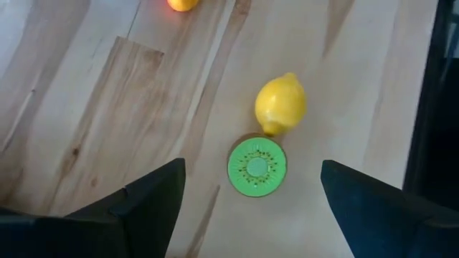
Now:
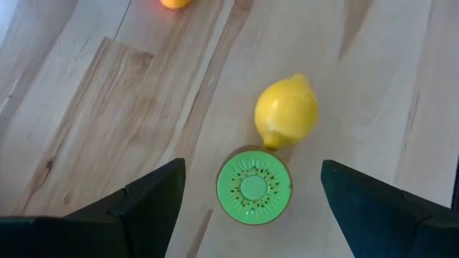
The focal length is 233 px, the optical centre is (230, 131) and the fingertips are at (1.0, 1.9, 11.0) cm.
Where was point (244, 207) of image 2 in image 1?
[249, 183]
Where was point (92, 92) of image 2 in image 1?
[109, 87]
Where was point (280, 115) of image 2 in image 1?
[277, 108]
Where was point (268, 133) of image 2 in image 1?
[267, 123]
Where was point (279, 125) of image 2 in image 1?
[276, 116]
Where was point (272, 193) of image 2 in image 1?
[271, 171]
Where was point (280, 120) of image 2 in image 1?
[277, 112]
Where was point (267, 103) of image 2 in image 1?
[266, 98]
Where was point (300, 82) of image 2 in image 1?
[292, 80]
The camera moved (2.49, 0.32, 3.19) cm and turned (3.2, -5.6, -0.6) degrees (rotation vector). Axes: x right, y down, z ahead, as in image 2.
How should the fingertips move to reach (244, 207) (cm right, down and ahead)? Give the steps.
Same point in image 1: (249, 183)
Lens distortion: small
With the camera's turn undone = (249, 183) rotated by (-3.2, 5.6, 0.6) degrees = (272, 198)
Shift in x = 272 - 244 = 28 px
Pixels from centre = 272 - 230 = 42 px
Depth = (focal length * move right - pixels from centre * move ahead) / shift = (233 * 2.49 - 42 * 3.19) / 28 = (580.17 - 133.98) / 28 = 446.19 / 28 = 15.9 cm
Right of the camera = (x - centre x) * depth / focal length = (244 - 230) * 15.9 / 233 = 1.0 cm
Down from the camera = (y - centre y) * depth / focal length = (207 - 131) * 15.9 / 233 = 5.2 cm
Offset = (right, down, depth) - fingertips = (1.0, 5.2, 15.9) - (1.0, 1.9, 11.0) = (0.0, 3.3, 4.9) cm
Between the fingers? no
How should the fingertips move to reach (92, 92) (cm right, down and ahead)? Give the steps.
Same point in image 1: (109, 87)
Lens distortion: small
With the camera's turn undone = (109, 87) rotated by (-3.2, 5.6, 0.6) degrees = (138, 101)
Shift in x = 138 - 92 = 46 px
Pixels from centre = 138 - 230 = -92 px
Depth = (focal length * move right - pixels from centre * move ahead) / shift = (233 * 2.49 - (-92) * 3.19) / 46 = (580.17 - (-293.48)) / 46 = 873.65 / 46 = 19.0 cm
Right of the camera = (x - centre x) * depth / focal length = (92 - 230) * 19.0 / 233 = -11.3 cm
Down from the camera = (y - centre y) * depth / focal length = (92 - 131) * 19.0 / 233 = -3.2 cm
Offset = (right, down, depth) - fingertips = (-11.3, -3.2, 19.0) - (1.0, 1.9, 11.0) = (-12.3, -5.1, 8.0) cm
Between the fingers? no
